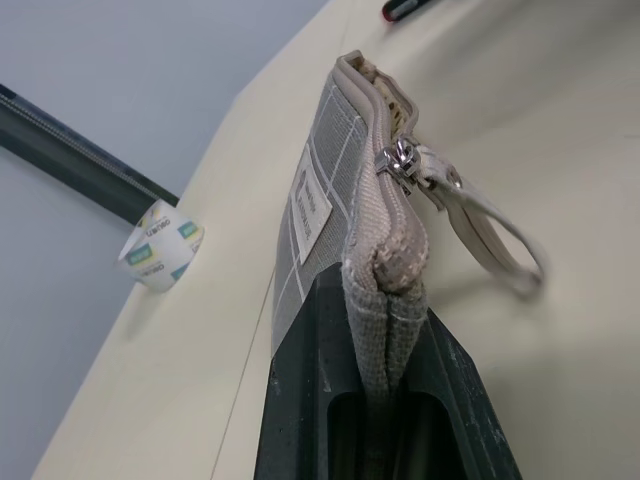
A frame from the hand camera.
So how far away from us is point (431, 65) in this picture?
1. 19.1 inches 2. 10.4 inches
-> 2
Find the distance between point (535, 282) and the camera.
1. 2.8 inches 2. 4.7 inches
-> 2
What distance is point (488, 344) from the camera at?
1. 7.8 inches 2. 13.1 inches 3. 4.7 inches
-> 3
Find the depth of point (550, 319).
1. 17.6 inches 2. 2.2 inches 3. 4.4 inches 4. 8.8 inches
-> 3
Estimate the distance from the camera to point (229, 454).
1. 8.0 inches 2. 1.5 inches 3. 2.6 inches 4. 4.5 inches
-> 1
what is distance of point (140, 230) to the camera
1. 18.7 inches 2. 32.1 inches 3. 6.4 inches 4. 10.9 inches
-> 1
How far does the camera sit from point (348, 372)?
1. 1.2 inches 2. 2.4 inches 3. 0.3 inches 4. 0.6 inches
-> 2
Estimate, in the real 3D scene, the distance from point (348, 372) to point (550, 319).
1. 3.1 inches 2. 5.6 inches
-> 1
